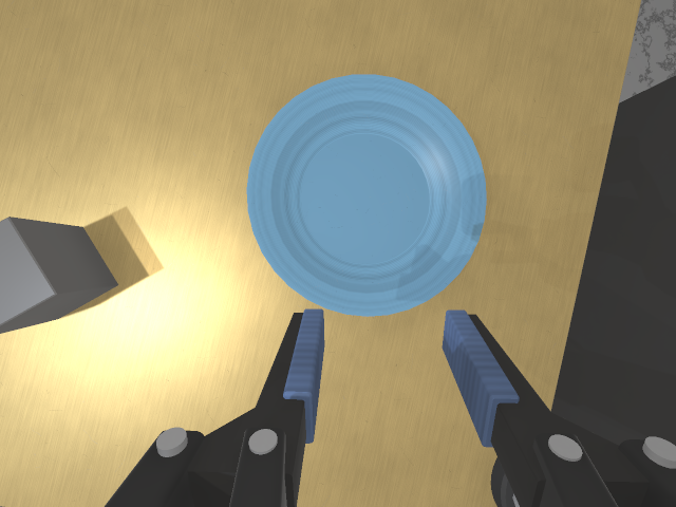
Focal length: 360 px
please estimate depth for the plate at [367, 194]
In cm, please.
Around 32.7 cm
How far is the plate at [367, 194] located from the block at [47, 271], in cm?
Around 24.6 cm
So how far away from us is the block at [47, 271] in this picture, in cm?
Around 23.5 cm
